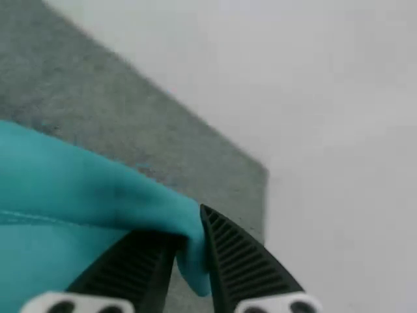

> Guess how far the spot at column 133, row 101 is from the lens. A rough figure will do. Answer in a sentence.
Relative to the camera, the spot at column 133, row 101 sits at a depth of 49 cm.
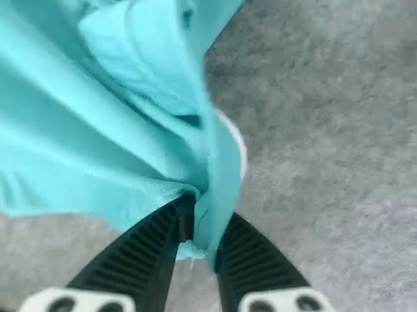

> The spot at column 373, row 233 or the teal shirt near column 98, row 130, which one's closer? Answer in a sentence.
Of the teal shirt near column 98, row 130 and the spot at column 373, row 233, the camera is closer to the teal shirt near column 98, row 130.
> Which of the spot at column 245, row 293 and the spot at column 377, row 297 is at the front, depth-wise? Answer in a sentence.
Looking at the spot at column 245, row 293 and the spot at column 377, row 297, what sits nearer the lens is the spot at column 245, row 293.
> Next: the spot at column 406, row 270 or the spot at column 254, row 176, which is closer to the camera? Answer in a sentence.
In the depth comparison of the spot at column 406, row 270 and the spot at column 254, row 176, the closer one is the spot at column 254, row 176.
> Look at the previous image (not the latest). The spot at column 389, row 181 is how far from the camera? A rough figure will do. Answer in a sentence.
The spot at column 389, row 181 has a depth from the camera of 45 cm.
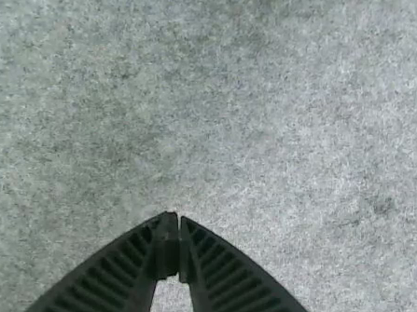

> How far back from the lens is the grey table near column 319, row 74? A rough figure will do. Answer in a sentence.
The grey table near column 319, row 74 has a depth from the camera of 24 cm.
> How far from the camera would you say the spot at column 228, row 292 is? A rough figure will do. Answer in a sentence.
Measured from the camera, the spot at column 228, row 292 is 10 cm away.
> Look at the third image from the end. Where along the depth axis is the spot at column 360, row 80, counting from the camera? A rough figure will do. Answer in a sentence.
Looking through the camera, the spot at column 360, row 80 is about 47 cm away.
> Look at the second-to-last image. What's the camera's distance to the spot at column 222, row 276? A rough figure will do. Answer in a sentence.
The z-distance from the camera to the spot at column 222, row 276 is 9 cm.
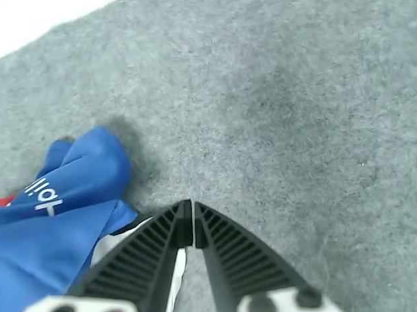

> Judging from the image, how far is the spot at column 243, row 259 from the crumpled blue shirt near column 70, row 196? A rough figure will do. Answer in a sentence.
The crumpled blue shirt near column 70, row 196 lies at a distance from the spot at column 243, row 259 of about 21 cm.
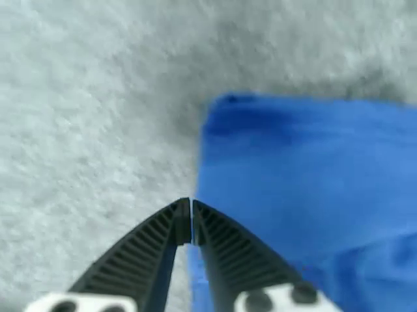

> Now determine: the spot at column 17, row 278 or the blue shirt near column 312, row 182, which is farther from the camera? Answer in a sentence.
Between the spot at column 17, row 278 and the blue shirt near column 312, row 182, the one lying at greater depth is the spot at column 17, row 278.
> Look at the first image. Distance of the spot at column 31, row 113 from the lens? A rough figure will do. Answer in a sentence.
The depth of the spot at column 31, row 113 is 37 cm.
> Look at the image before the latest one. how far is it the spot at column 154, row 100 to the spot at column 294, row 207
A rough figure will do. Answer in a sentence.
The spot at column 154, row 100 and the spot at column 294, row 207 are 19 cm apart.
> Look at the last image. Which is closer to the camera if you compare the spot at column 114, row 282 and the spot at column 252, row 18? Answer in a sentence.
Checking the spot at column 114, row 282 against the spot at column 252, row 18, the one with less depth is the spot at column 114, row 282.
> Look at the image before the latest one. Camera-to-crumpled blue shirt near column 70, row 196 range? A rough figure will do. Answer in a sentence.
The distance between the lens and the crumpled blue shirt near column 70, row 196 is 26 cm.
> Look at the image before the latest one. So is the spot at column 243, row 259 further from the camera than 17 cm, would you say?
no
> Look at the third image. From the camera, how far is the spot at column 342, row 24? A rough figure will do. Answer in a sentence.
Along the camera's viewing axis, the spot at column 342, row 24 is 23 cm out.
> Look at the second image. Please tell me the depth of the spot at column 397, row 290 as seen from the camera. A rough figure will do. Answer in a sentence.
The spot at column 397, row 290 is at a depth of 23 cm.
